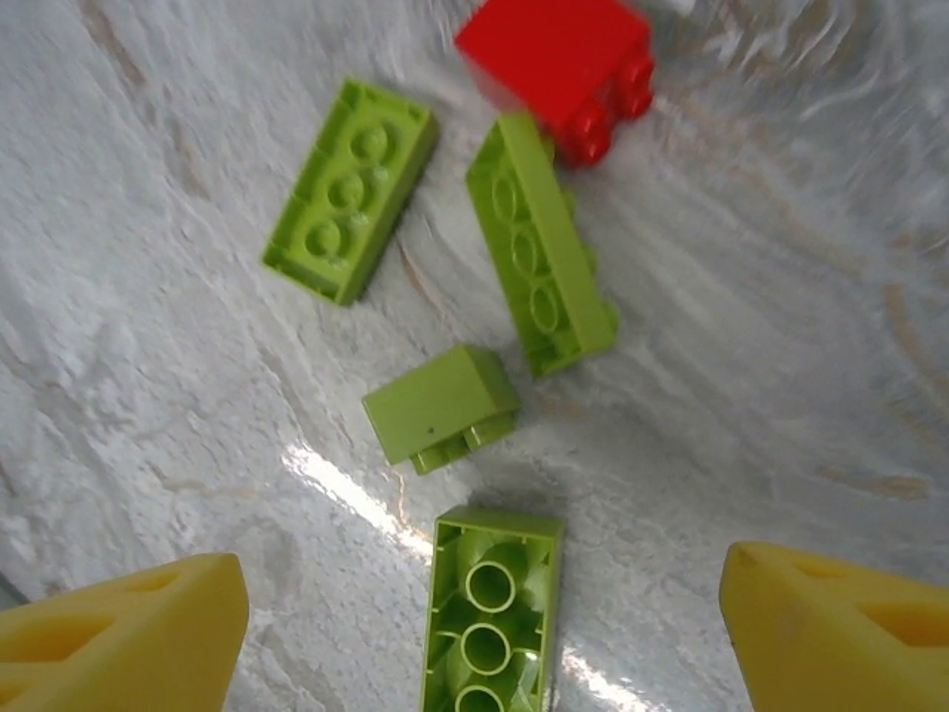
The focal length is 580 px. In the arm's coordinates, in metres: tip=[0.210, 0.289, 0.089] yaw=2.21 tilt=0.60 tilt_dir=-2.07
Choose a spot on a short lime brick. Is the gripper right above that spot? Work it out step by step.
Short lime brick: at (442, 405)
Where the gripper would land: (551, 508)
Error right in the image: about -0.023 m
Error up in the image: about 0.028 m
Image right, in the arm's axes = (cos(yaw), sin(yaw)) = (cos(2.21), sin(2.21)) = (-0.597, 0.803)
Image up, in the arm's axes = (-sin(yaw), cos(yaw)) = (-0.803, -0.597)
Move = error right * image right + error up * image up = -0.023 * (-0.597, 0.803) + 0.028 * (-0.803, -0.597) = (-0.009, -0.035) m
New position = tip + move = (0.210, 0.289) + (-0.009, -0.035) = (0.201, 0.254) m
Distance to move = sqrt((-0.009)^2 + (-0.035)^2) = 0.036 m
Lined up (within 0.02 m)? 0.036 >= 0.02, so no
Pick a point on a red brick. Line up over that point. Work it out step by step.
Red brick: at (562, 67)
Where the gripper would land: (551, 508)
Error right in the image: about 0.011 m
Error up in the image: about 0.109 m
Image right, in the arm's axes = (cos(yaw), sin(yaw)) = (cos(2.21), sin(2.21)) = (-0.597, 0.803)
Image up, in the arm's axes = (-sin(yaw), cos(yaw)) = (-0.803, -0.597)
Move = error right * image right + error up * image up = 0.011 * (-0.597, 0.803) + 0.109 * (-0.803, -0.597) = (-0.094, -0.056) m
New position = tip + move = (0.210, 0.289) + (-0.094, -0.056) = (0.116, 0.233) m
Distance to move = sqrt((-0.094)^2 + (-0.056)^2) = 0.109 m
Lined up before the move (within 0.02 m)? 0.109 >= 0.02, so no
